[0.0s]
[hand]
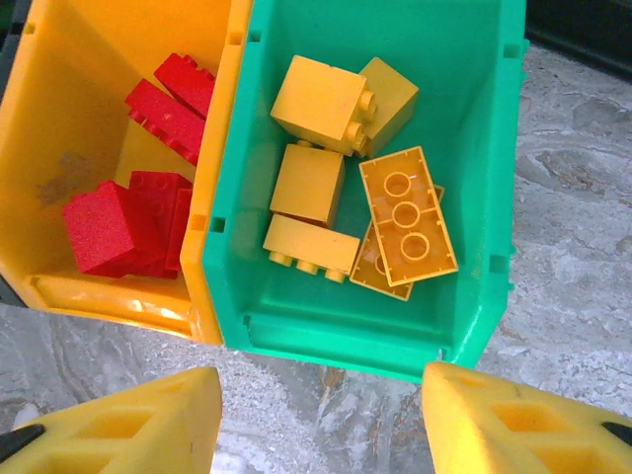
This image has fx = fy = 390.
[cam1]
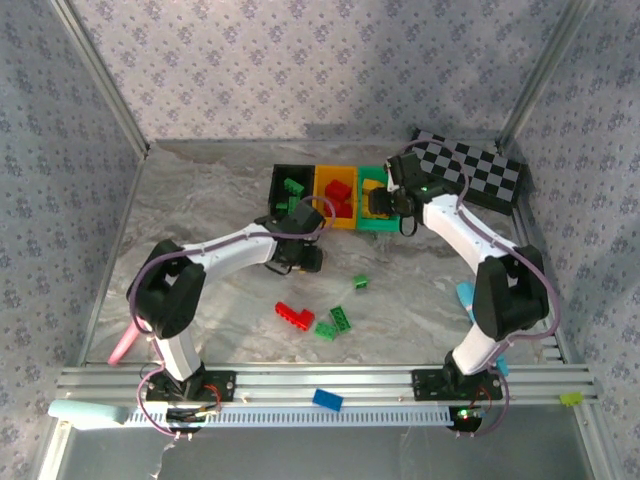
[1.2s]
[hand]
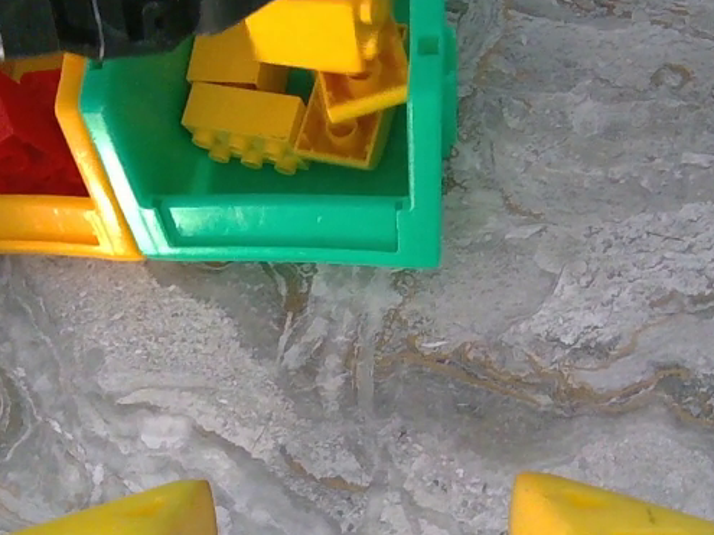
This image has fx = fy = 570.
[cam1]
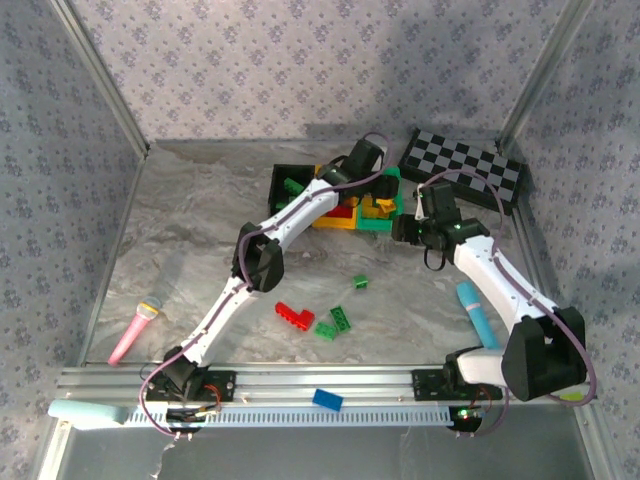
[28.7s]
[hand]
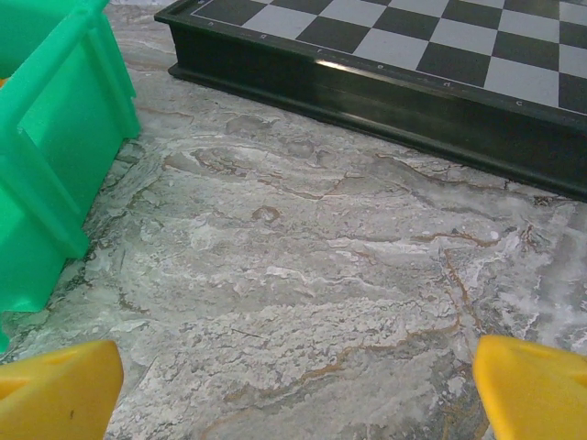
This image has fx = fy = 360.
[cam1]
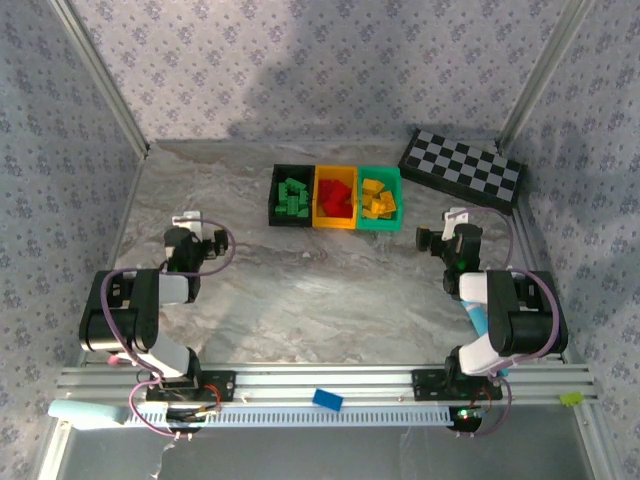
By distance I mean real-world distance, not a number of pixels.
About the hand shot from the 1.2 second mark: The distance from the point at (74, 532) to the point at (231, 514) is 17.6 centimeters.
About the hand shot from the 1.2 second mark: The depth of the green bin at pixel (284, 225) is 20.8 centimeters.
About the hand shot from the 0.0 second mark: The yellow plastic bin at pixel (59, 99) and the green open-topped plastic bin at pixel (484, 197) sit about 22.6 centimeters from each other.
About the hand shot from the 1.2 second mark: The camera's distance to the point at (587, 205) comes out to 22.7 centimeters.
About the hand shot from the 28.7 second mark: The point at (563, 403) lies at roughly 6.5 centimeters from the camera.
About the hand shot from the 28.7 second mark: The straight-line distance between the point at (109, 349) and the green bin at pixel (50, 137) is 10.9 centimeters.
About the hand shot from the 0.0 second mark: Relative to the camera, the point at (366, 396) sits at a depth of 21.7 centimeters.
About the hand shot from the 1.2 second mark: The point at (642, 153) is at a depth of 22.6 centimeters.
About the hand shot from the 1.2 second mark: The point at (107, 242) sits 22.7 centimeters from the camera.
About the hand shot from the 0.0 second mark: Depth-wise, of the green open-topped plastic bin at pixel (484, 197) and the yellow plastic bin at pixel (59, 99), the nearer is the green open-topped plastic bin.
